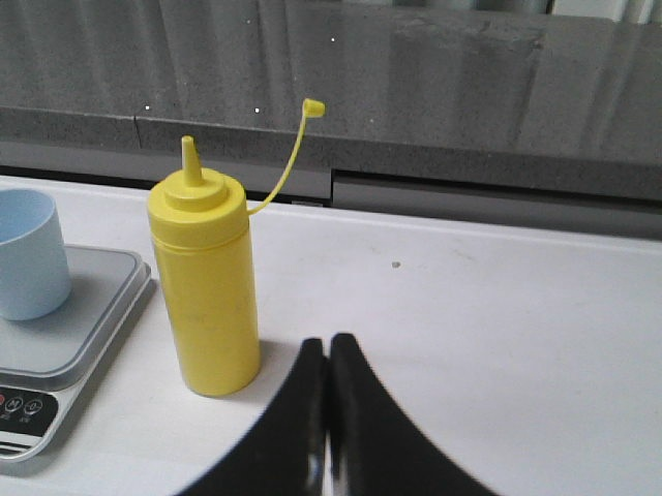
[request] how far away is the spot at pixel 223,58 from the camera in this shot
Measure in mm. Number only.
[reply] 748
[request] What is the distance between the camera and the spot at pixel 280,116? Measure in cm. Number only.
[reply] 59.2
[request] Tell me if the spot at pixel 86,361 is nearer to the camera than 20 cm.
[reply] No.
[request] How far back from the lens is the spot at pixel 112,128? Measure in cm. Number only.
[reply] 59.2
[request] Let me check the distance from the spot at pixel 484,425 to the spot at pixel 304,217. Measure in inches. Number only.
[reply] 11.9
